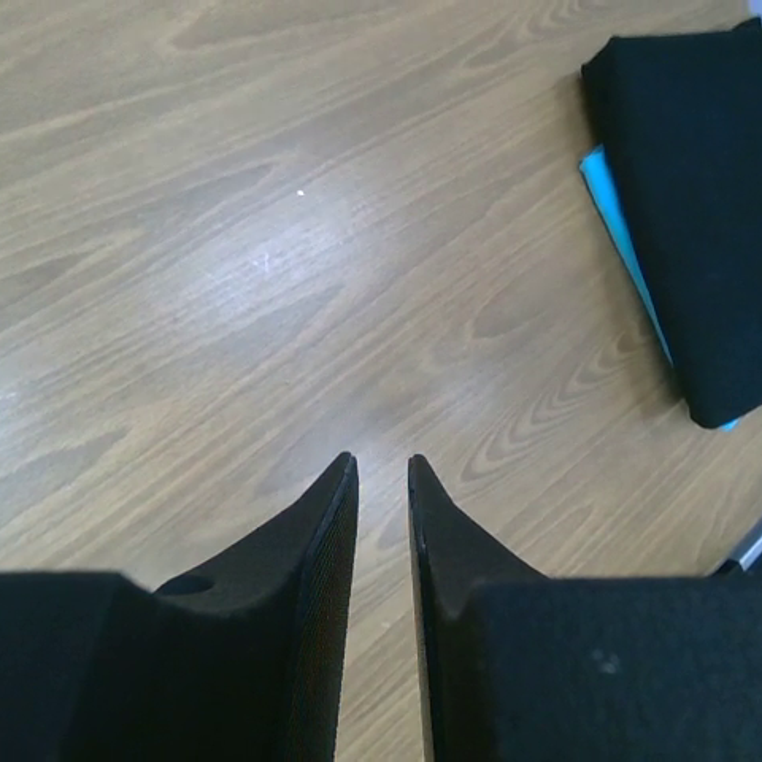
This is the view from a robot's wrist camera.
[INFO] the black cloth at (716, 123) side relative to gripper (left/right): Right.
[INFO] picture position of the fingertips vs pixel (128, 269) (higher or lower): Lower.
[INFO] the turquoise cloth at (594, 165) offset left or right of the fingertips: Right by 5 inches.
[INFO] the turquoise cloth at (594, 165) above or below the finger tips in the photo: Above.
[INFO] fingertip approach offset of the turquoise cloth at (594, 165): 12 inches.
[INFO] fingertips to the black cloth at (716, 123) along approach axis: 13 inches.
